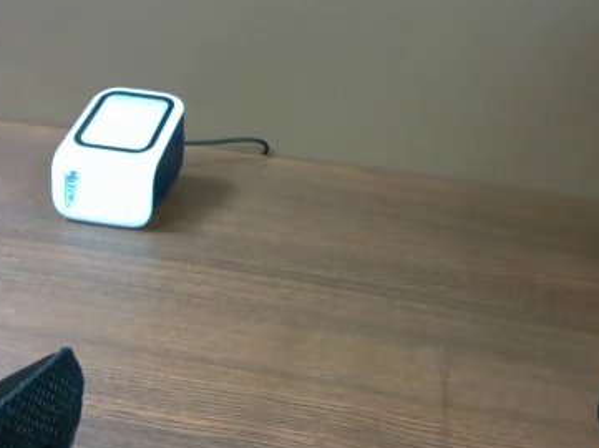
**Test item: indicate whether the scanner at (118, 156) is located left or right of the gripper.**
left

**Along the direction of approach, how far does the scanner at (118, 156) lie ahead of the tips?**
approximately 350 mm

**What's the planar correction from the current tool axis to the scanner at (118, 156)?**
left by 192 mm, down by 97 mm

